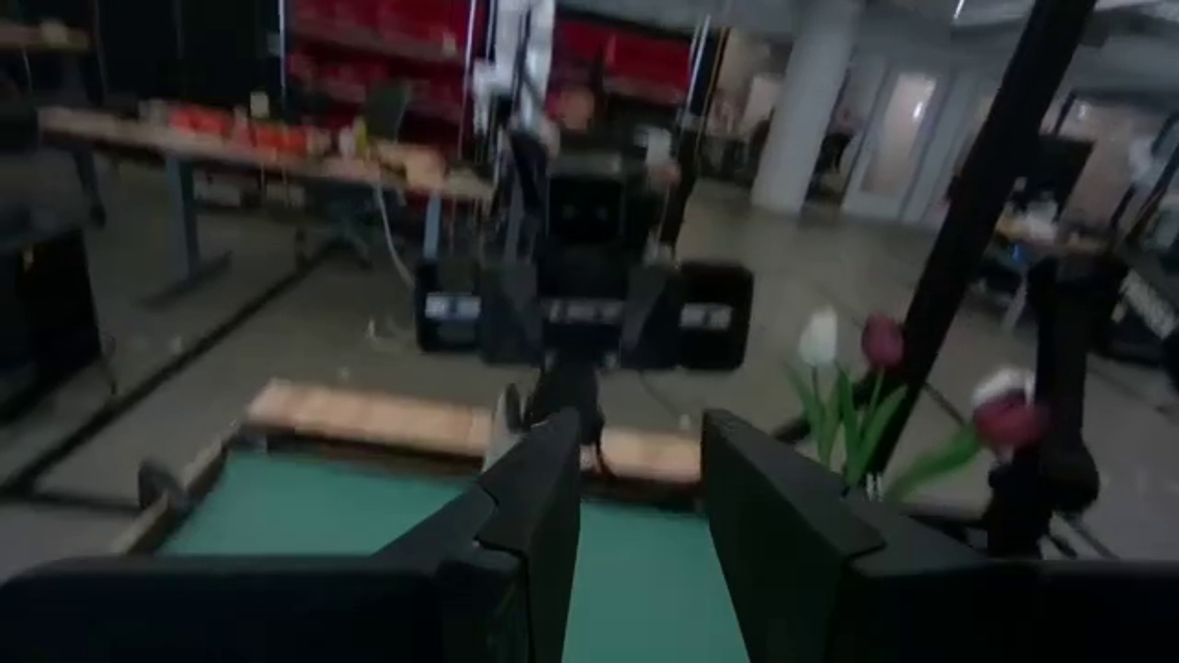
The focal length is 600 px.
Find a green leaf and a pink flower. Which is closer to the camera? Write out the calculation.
Green leaf: at (951, 457), depth ≈ 47.5 cm
Pink flower: at (881, 341), depth ≈ 52.4 cm
Compare the depths: 47.5 < 52.4
Closer to the camera: green leaf
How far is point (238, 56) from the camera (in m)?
3.911
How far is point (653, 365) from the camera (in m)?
0.320
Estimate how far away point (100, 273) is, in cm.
294.6
